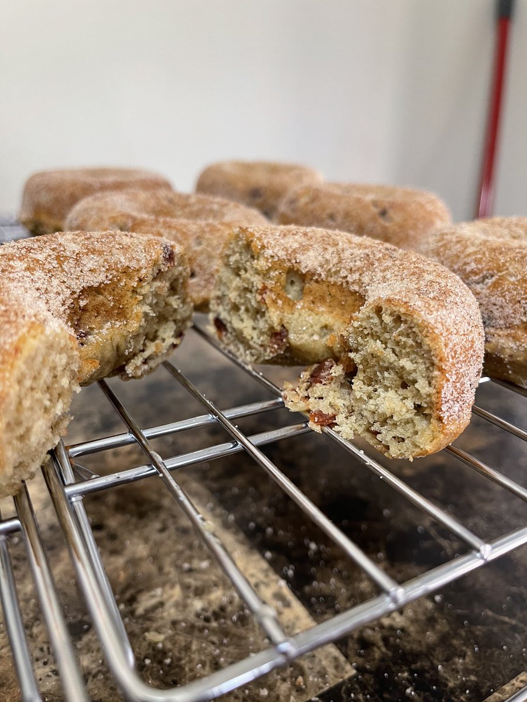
How far does the camera sit from the sugar-coated donut near (354, 333)?
[a] 6.9 inches
[b] 4.1 inches
a
